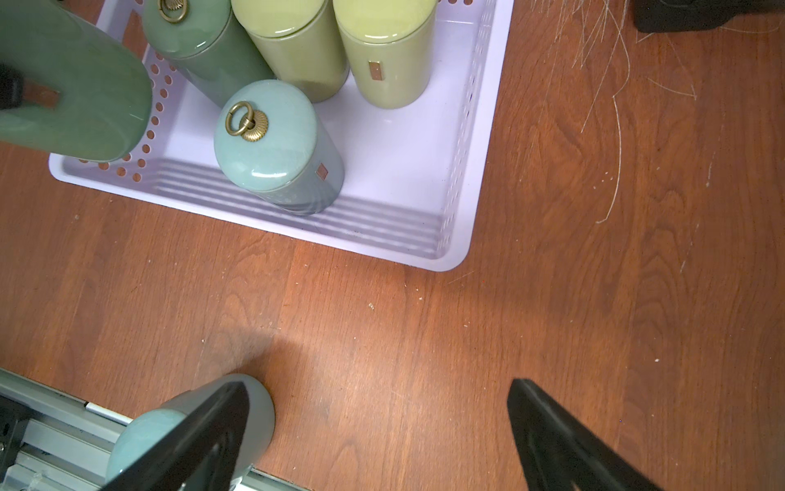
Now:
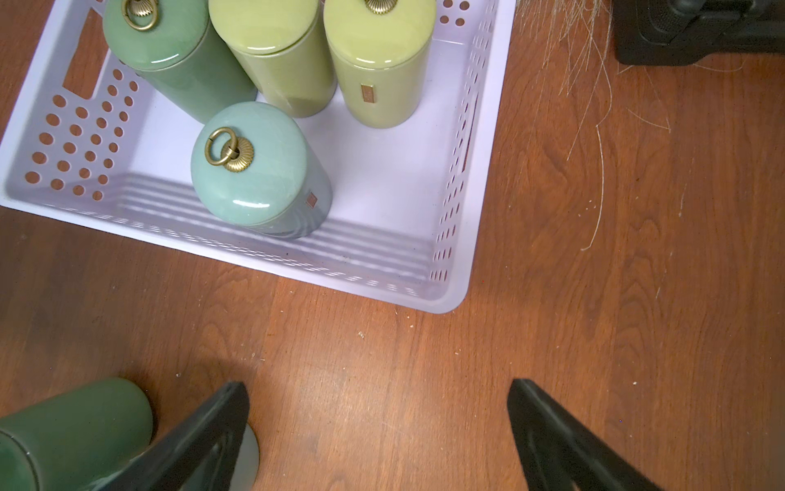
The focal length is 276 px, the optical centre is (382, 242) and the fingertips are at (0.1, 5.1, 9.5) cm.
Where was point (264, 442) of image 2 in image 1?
[280, 405]
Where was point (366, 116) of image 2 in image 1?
[376, 96]
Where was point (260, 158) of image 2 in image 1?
[274, 129]
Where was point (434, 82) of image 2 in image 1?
[444, 62]
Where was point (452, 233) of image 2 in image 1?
[455, 200]
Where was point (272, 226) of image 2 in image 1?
[287, 197]
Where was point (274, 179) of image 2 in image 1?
[287, 148]
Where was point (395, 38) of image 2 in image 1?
[400, 15]
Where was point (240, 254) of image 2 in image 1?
[258, 219]
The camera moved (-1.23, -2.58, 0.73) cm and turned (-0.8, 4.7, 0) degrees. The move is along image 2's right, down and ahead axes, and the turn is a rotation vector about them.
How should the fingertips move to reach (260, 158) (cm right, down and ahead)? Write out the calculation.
Same point in image 1: (274, 129)
Lens distortion: small
Without the rotation = (274, 129) rotated by (0.8, -4.7, 0) degrees = (246, 120)
Disparity in y = 120 - 158 = -38 px
Pixels from centre = 120 - 242 = -122 px
Depth = (focal length · move down - pixels from centre · move ahead) / disparity = (276 · (-2.58) - (-122) · 0.73) / (-38) = (-712.08 - (-89.06)) / (-38) = -623.02 / (-38) = 16.4 cm
Right of the camera ≈ -7.2 cm
Down from the camera ≈ -4.6 cm
Offset = (right, down, depth) - fingertips = (-7.2, -4.6, 16.4) - (0.1, 5.1, 9.5) = (-7.3, -9.7, 6.9) cm
Between the fingers? no
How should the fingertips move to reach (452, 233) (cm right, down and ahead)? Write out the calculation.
Same point in image 1: (455, 200)
Lens distortion: small
Without the rotation = (455, 200) rotated by (0.8, -4.7, 0) degrees = (431, 197)
Disparity in y = 197 - 233 = -36 px
Pixels from centre = 197 - 242 = -45 px
Depth = (focal length · move down - pixels from centre · move ahead) / disparity = (276 · (-2.58) - (-45) · 0.73) / (-36) = (-712.08 - (-32.85)) / (-36) = -679.23 / (-36) = 18.9 cm
Right of the camera ≈ 4.9 cm
Down from the camera ≈ -0.5 cm
Offset = (right, down, depth) - fingertips = (4.9, -0.5, 18.9) - (0.1, 5.1, 9.5) = (4.8, -5.6, 9.4) cm
Between the fingers? no
